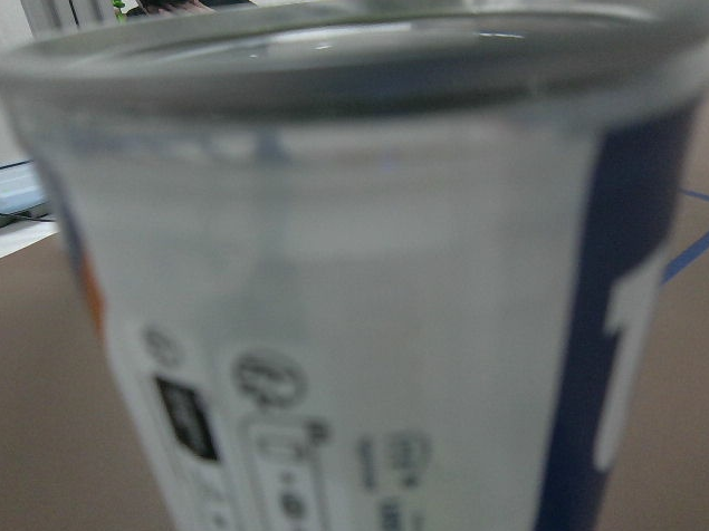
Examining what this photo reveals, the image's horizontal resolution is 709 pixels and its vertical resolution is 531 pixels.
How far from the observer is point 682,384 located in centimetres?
28.4

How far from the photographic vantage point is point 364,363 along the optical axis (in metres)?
0.113

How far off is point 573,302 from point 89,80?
0.584 ft

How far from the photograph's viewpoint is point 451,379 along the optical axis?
4.82 inches

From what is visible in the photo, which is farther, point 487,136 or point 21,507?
point 21,507

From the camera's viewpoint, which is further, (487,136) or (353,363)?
(487,136)

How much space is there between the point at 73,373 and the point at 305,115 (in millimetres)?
273

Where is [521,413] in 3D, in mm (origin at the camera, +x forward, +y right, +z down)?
(140, 45, 40)

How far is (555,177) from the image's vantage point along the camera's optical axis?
0.576 feet

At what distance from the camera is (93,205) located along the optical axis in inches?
6.02

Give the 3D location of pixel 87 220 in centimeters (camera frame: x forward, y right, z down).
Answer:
(15.6, -8.0, -1.4)

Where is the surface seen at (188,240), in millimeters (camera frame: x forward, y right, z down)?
(125, -40, -6)

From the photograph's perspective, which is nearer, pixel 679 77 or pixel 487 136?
pixel 487 136

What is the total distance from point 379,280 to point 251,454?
50mm

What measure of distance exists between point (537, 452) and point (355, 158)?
3.85 inches

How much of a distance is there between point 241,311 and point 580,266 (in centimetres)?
12.5

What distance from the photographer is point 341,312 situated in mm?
112

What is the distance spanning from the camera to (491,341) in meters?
0.131

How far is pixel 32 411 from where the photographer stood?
0.993ft

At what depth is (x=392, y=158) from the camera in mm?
128

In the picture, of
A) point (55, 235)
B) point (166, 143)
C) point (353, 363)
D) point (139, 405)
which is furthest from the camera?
point (55, 235)

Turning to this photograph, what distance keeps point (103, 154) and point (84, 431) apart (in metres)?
0.199

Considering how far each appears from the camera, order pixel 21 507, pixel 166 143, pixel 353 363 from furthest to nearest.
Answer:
pixel 21 507, pixel 166 143, pixel 353 363
